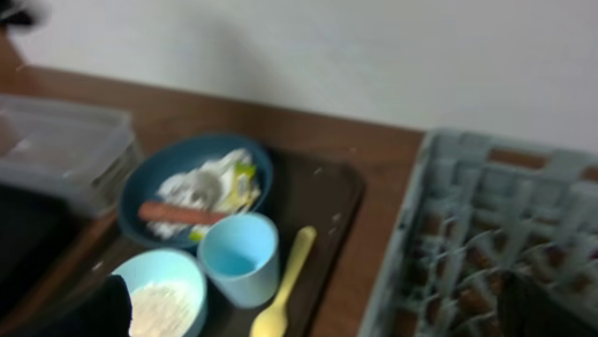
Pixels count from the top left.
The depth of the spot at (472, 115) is 21.2in.
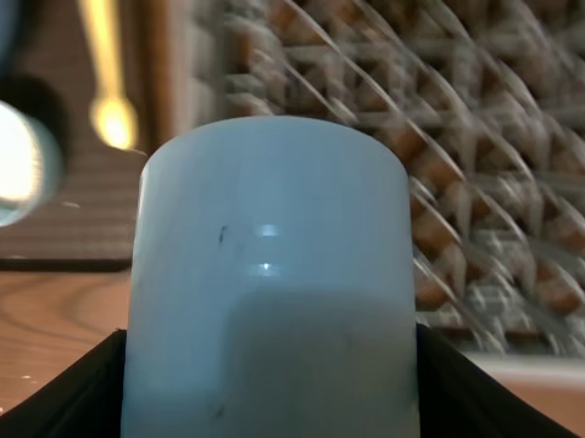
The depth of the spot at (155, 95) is 14.3in.
